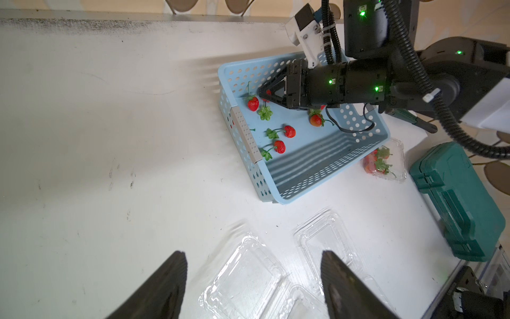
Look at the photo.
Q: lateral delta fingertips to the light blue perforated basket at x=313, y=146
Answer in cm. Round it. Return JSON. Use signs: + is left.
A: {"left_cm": -13}
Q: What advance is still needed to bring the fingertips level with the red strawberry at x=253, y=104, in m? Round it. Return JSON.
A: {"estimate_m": 0.29}
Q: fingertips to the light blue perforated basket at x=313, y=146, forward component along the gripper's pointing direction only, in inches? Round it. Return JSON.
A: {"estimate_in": 11}
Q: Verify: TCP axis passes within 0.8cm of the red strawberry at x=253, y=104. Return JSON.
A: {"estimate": false}
